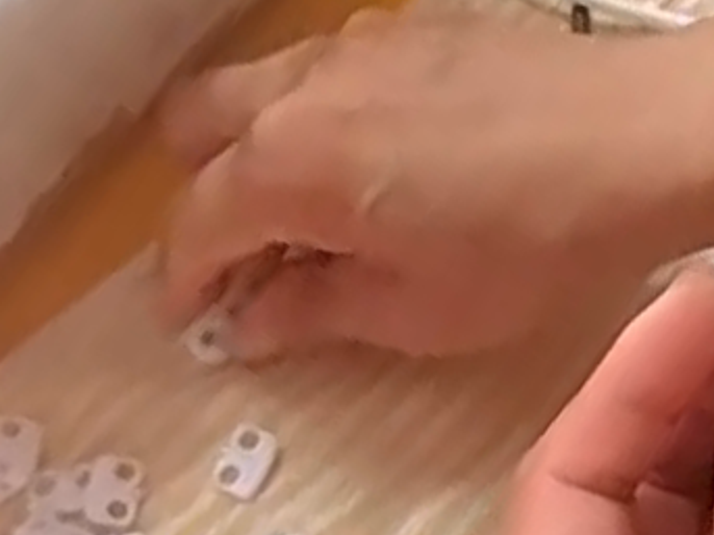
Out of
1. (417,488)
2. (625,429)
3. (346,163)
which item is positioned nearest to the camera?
(625,429)

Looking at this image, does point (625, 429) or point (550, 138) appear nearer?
point (625, 429)

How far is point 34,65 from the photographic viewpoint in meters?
0.348

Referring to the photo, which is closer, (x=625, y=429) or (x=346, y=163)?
(x=625, y=429)

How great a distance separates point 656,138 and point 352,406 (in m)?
0.108

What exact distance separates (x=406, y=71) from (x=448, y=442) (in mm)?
94

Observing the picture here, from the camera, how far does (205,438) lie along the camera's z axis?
1.172 ft

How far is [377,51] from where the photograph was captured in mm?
321

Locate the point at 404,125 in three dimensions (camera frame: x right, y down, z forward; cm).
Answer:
(1.1, -3.1, 30.5)

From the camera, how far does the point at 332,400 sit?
35.7 centimetres

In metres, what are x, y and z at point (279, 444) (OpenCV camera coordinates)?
(-0.019, 0.045, 0.355)

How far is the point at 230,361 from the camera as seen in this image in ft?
1.197

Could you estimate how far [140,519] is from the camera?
0.348 meters

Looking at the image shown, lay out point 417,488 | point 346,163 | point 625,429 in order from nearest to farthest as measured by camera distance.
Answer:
point 625,429 < point 346,163 < point 417,488

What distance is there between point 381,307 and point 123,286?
83 millimetres

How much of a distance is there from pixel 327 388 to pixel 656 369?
0.465ft

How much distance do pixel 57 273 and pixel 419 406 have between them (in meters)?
0.143

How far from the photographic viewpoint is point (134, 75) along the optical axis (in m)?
0.386

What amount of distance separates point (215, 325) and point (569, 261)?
11.0 centimetres

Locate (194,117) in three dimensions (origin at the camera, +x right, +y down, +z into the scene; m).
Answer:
(-0.039, -0.037, 0.350)

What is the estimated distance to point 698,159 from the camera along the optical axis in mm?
293

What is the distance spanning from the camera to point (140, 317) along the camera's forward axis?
0.370 m

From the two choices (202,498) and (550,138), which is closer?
(550,138)
